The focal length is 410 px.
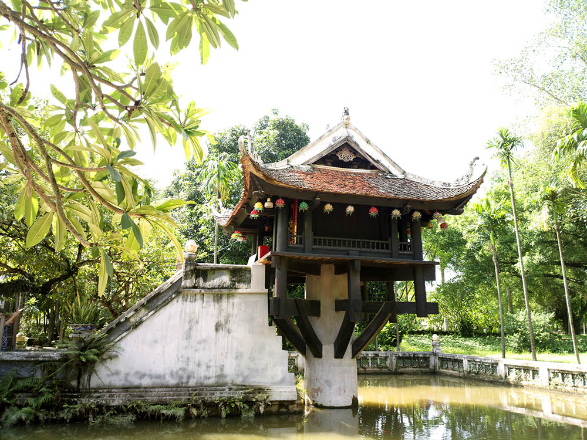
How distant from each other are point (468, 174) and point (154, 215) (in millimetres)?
8792

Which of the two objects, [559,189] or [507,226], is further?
[507,226]

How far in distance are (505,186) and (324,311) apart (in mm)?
19679

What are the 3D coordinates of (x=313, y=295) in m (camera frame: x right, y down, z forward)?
(0.48, 1.78, 9.70)

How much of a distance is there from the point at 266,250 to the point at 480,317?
2247 cm

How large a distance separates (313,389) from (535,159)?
52.7 feet

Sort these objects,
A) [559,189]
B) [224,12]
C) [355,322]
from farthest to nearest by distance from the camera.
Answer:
1. [559,189]
2. [355,322]
3. [224,12]

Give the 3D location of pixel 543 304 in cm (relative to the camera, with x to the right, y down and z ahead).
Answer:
(1636, 554, 2694)

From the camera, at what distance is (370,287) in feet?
60.2

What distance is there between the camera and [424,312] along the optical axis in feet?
29.1

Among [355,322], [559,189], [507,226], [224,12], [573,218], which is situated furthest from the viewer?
[507,226]

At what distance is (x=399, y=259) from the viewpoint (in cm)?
880

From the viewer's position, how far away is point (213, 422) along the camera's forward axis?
25.8 feet

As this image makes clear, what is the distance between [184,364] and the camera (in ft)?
27.9

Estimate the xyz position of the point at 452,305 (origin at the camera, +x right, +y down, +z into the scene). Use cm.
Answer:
(1061, 571, 2756)

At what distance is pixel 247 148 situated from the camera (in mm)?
8227

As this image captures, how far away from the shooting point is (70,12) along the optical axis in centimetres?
235

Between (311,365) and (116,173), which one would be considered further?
(311,365)

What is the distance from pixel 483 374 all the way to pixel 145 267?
38.6ft

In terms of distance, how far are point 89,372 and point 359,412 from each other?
220 inches

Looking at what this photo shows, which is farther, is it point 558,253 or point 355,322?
point 558,253

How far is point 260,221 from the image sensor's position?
1088 centimetres

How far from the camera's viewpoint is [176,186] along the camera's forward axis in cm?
2281
